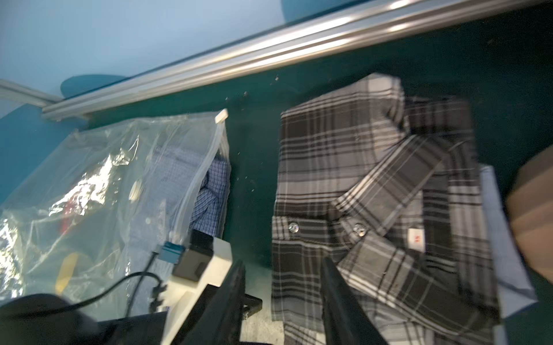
Query: What would the camera-frame (x right, y down, z forward) coordinates of the white tag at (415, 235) be, in centimeters, if you shifted the origin to the gripper's fingertips?
Result: (14.8, 1.6, 11.4)
